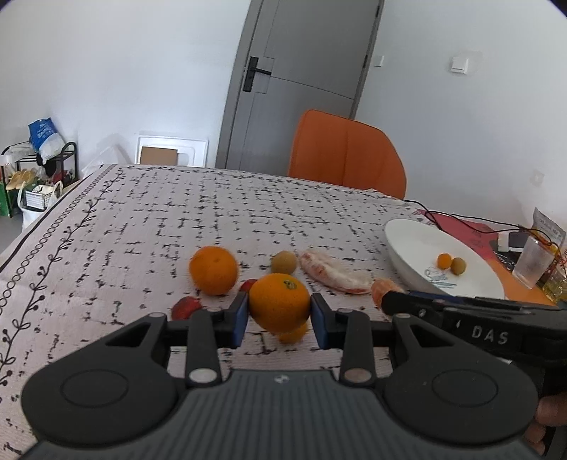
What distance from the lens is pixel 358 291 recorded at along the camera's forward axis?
257 mm

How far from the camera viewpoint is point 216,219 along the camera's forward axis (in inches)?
12.80

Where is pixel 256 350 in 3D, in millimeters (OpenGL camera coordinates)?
(-18, -84, -180)

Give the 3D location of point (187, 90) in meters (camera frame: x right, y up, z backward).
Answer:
(-0.577, 0.900, -1.371)

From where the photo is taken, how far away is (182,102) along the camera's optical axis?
140.4 cm

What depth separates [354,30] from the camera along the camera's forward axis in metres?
1.347

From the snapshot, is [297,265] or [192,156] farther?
[192,156]

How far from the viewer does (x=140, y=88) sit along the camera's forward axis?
1.272 meters

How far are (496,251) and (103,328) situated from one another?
0.808 meters

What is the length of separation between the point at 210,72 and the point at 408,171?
4.216 ft

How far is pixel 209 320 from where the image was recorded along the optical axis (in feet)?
0.297

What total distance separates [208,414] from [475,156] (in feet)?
3.863

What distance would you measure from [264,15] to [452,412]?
71.74 inches

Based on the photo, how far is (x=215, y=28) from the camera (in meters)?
1.191

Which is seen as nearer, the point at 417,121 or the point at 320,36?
the point at 417,121

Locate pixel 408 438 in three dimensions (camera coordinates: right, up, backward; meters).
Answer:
(0.025, -0.040, -0.036)

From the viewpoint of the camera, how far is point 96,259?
0.205 m

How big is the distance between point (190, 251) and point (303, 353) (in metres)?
0.148

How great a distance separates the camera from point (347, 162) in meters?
0.861

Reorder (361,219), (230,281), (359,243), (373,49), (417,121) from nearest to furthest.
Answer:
(230,281) → (359,243) → (361,219) → (417,121) → (373,49)

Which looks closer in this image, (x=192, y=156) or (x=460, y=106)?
(x=460, y=106)

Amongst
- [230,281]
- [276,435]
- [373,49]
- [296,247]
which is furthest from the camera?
[373,49]

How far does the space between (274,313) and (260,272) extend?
0.131 metres
